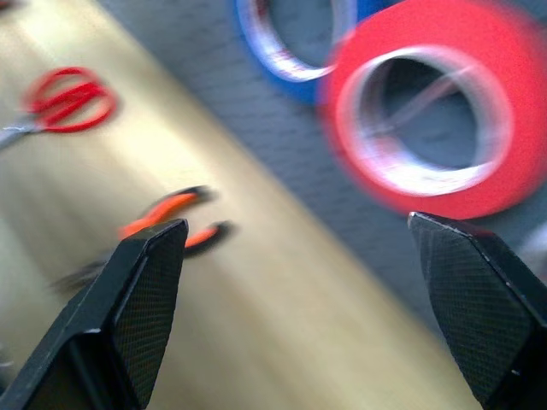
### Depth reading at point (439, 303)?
around 9 centimetres

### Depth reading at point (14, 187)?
around 34 centimetres

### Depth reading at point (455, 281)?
around 8 centimetres

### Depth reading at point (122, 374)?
around 6 centimetres

